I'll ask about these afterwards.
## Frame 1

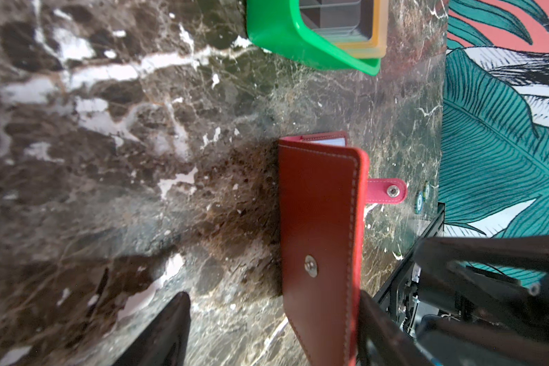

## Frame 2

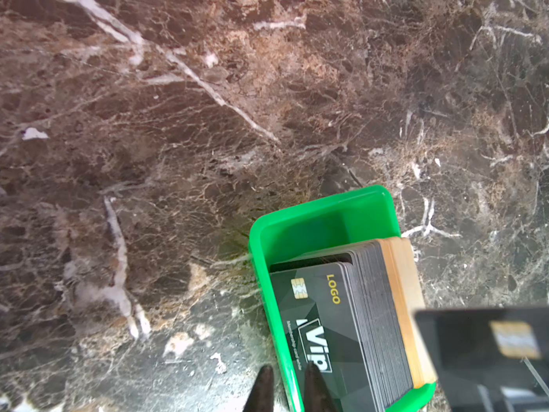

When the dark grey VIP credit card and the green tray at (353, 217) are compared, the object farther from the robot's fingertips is the green tray.
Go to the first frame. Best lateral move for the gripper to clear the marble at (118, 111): right.
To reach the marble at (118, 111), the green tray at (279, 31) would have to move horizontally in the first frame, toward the left.
